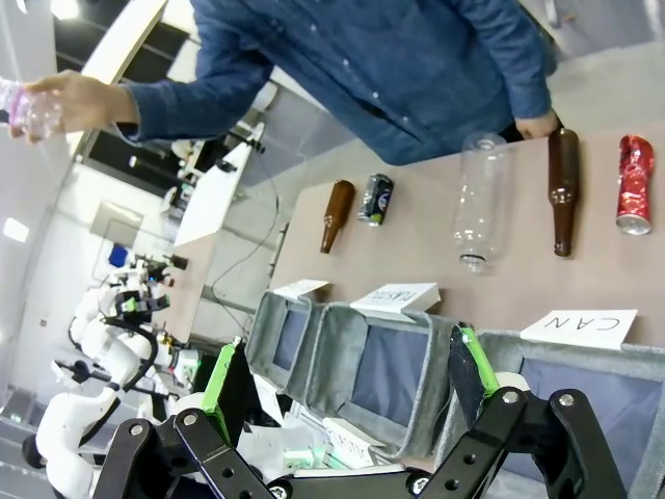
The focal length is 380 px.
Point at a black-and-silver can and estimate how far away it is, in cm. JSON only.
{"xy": [376, 199], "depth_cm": 82.9}
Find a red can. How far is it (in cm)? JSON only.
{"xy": [633, 183], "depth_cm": 37.0}
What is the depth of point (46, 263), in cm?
433.9
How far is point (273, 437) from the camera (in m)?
0.92
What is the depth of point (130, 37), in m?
4.19
